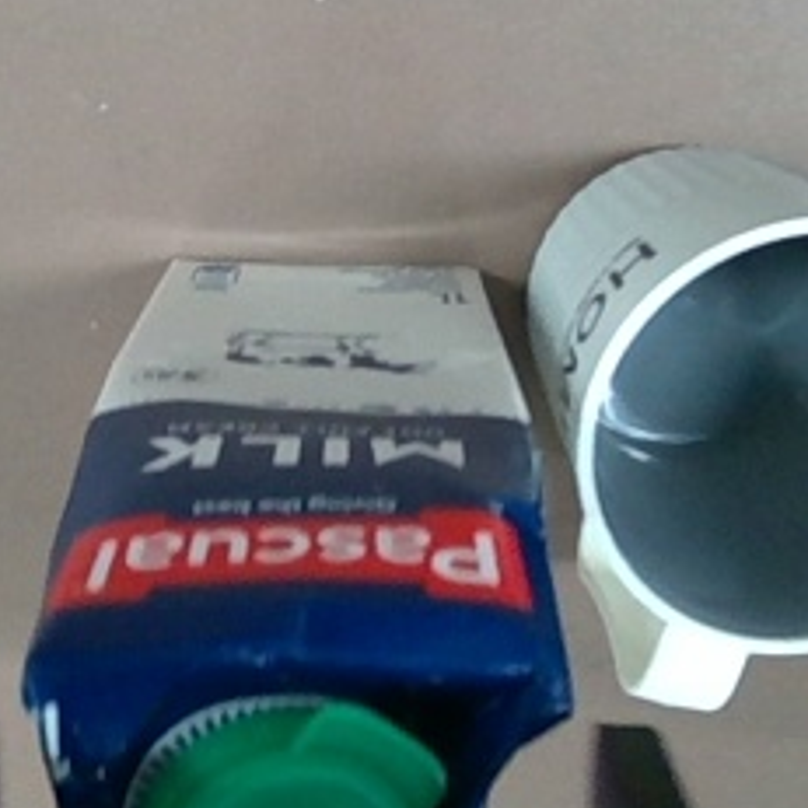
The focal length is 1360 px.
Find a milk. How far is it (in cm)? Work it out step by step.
Pixel: (295, 585)
Edges: (26, 703), (571, 703)
Span in pixels = 571 - 26 = 545 px
Actual span ≈ 6.1 cm
Depth = focal length * actual span / span in pixels = 1360 * 6.1 / 545 = 15.2 cm
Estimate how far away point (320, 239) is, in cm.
32.1
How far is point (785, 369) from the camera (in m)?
0.308
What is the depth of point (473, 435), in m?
0.209
